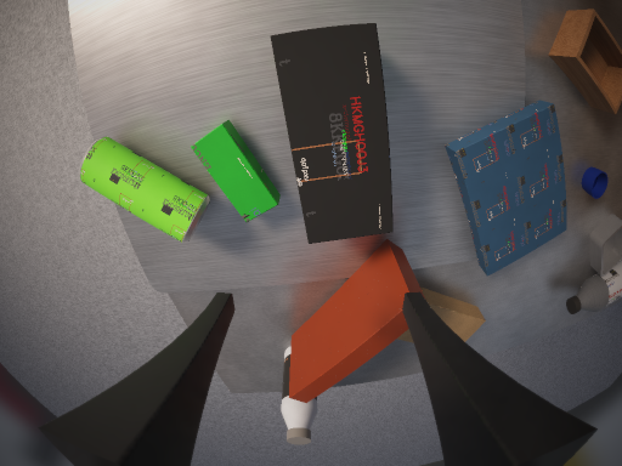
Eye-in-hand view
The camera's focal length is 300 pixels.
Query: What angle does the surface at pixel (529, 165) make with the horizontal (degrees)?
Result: 0 degrees
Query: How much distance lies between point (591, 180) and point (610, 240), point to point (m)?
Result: 0.180 m
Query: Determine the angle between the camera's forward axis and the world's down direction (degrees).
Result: 30 degrees
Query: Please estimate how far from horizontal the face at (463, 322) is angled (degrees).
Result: 1 degree
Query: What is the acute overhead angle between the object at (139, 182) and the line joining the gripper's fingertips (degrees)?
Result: 35 degrees
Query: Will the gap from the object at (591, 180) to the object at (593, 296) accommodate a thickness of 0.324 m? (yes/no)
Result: No
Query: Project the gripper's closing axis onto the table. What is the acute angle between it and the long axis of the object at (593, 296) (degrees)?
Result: 16 degrees
